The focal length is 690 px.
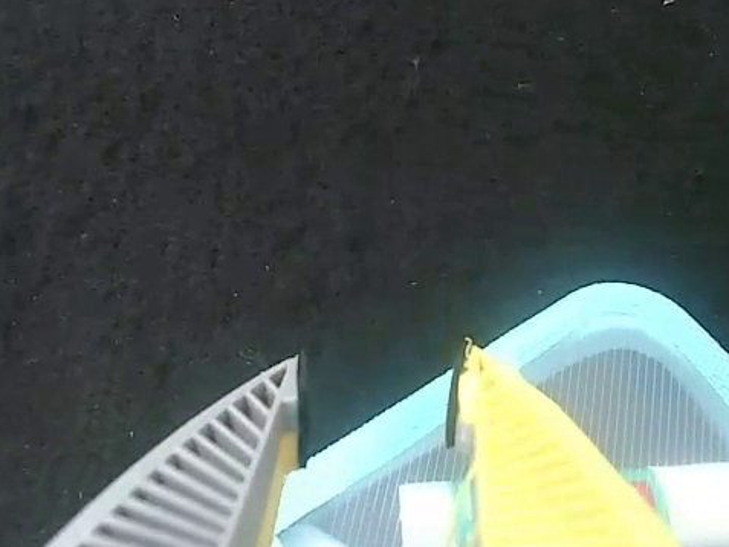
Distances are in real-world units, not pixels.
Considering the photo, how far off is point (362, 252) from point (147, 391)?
0.075 m

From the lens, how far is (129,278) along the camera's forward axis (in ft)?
0.708

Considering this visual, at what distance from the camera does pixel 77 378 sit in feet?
0.679

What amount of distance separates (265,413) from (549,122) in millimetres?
148

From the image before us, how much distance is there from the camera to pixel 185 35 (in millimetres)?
243

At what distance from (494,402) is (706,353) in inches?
3.50

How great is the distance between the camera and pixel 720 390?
0.572ft

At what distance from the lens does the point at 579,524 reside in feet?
0.284

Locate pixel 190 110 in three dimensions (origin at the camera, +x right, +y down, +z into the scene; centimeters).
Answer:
(-5.8, -5.5, 23.3)

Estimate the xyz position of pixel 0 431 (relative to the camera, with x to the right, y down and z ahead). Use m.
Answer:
(-0.105, 0.045, 0.203)

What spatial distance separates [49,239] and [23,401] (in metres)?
0.051

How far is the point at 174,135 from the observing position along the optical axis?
0.756 feet

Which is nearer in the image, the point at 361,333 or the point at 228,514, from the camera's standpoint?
the point at 228,514

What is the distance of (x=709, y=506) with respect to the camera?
0.163 m

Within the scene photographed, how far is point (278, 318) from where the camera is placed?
0.677ft

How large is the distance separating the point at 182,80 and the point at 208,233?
0.058m

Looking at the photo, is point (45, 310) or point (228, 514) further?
point (45, 310)

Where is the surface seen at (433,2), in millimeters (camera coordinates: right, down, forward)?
(24, -94, 238)

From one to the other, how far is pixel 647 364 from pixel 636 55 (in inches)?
4.12

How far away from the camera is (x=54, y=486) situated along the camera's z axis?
196mm
